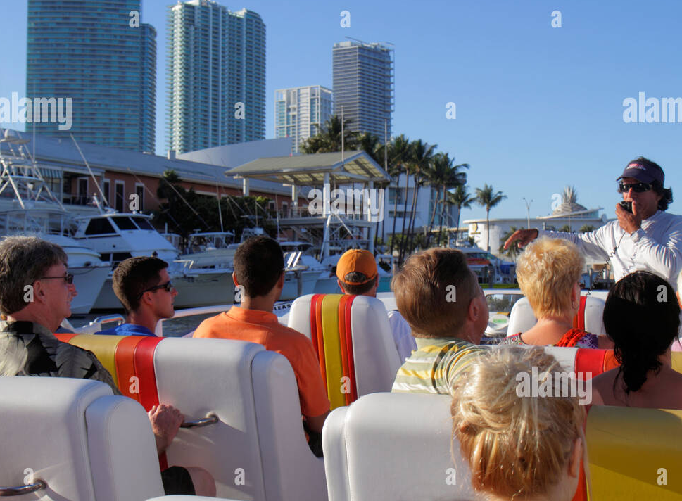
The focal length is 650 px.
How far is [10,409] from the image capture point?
1.85m

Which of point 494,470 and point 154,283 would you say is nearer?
point 494,470

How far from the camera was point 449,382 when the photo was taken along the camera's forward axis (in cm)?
206

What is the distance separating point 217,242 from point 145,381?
3535 centimetres

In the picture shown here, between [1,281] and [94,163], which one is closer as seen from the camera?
[1,281]

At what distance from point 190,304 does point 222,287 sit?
67.2 inches

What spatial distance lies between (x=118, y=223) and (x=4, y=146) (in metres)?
5.31

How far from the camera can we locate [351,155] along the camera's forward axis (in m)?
39.0

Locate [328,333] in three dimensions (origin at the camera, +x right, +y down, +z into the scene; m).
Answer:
(-0.07, 0.49, 3.84)

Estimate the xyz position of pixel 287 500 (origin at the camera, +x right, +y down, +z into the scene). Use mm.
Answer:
(-209, 977, 2576)

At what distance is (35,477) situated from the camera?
1.89 m

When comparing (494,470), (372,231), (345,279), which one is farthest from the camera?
(372,231)

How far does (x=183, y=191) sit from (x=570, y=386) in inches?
1666

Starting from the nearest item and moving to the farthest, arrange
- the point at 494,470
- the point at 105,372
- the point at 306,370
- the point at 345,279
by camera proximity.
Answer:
the point at 494,470 < the point at 105,372 < the point at 306,370 < the point at 345,279

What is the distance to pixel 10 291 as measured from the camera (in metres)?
2.75

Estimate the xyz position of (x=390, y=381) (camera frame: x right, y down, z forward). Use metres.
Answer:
(0.28, 0.74, 3.70)

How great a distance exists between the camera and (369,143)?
58.8 metres

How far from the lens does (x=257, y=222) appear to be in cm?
4208

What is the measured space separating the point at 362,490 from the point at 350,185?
145 ft

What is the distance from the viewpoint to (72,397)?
1806mm

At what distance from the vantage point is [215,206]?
41764 mm

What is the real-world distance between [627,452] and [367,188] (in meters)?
42.3

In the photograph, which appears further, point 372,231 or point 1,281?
point 372,231
